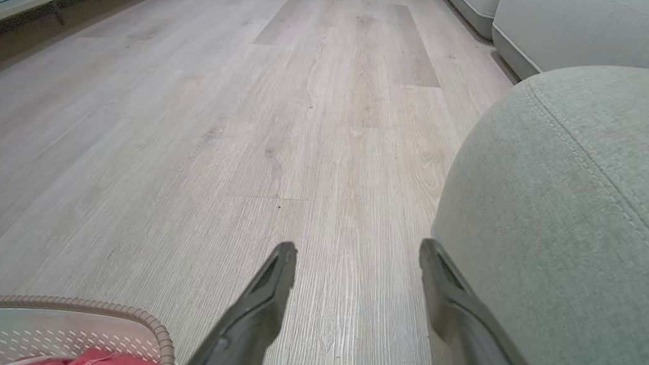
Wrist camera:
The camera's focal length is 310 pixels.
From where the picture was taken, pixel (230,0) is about two hundred four centimetres away.
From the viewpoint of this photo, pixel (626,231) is fourteen centimetres away.
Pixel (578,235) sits seventeen centimetres from the camera.
